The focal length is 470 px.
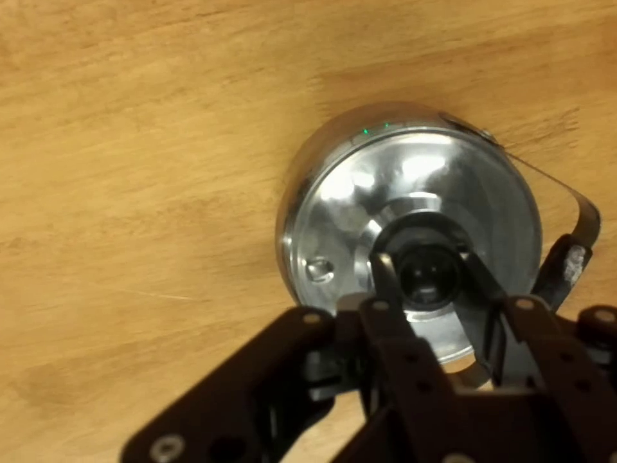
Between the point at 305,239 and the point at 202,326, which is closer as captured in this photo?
the point at 305,239

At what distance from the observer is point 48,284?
0.27 metres

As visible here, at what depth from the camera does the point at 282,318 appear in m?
0.12

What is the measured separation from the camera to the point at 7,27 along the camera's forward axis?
22.1cm

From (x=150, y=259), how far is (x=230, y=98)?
99mm

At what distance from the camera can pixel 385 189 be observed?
0.17m

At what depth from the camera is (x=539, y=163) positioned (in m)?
0.25

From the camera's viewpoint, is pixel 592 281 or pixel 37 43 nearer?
pixel 37 43

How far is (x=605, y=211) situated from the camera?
26.0 cm

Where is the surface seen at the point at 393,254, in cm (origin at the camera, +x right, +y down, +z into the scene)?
(3.0, 0.8, 16.4)

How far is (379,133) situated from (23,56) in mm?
170

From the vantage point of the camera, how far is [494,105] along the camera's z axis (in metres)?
0.24

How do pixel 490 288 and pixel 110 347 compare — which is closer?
pixel 490 288

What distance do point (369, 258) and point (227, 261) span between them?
4.86 inches

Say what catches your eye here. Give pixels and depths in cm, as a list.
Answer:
- lid (345,211): 17.4 cm

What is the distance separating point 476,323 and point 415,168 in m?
0.06

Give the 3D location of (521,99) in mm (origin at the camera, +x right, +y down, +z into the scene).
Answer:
(110, -68, 236)

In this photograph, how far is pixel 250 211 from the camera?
0.840ft
